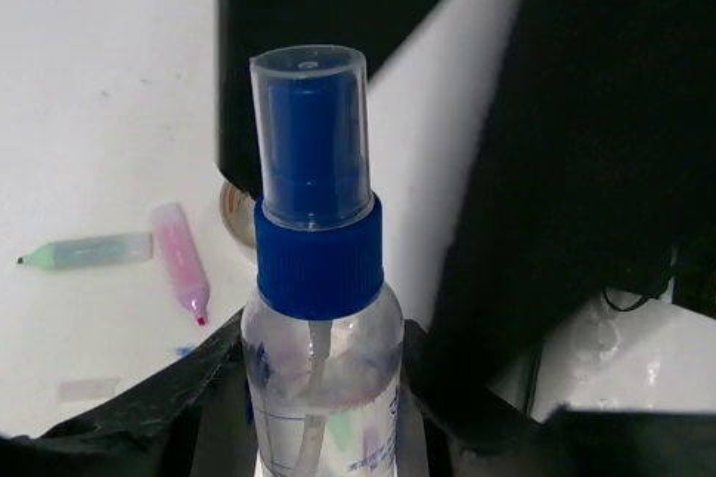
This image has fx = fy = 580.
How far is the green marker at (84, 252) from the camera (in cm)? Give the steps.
Real size ~ 10.6 cm
Endpoints: (18, 259), (151, 246)
Size in the image = sqrt((151 - 18)**2 + (259 - 246)**2) = 134 px
Depth = focal length * real size / size in the image = 580 * 10.6 / 134 = 45.9 cm
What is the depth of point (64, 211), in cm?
47.2
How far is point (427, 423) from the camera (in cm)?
8.0
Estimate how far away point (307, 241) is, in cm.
9.6
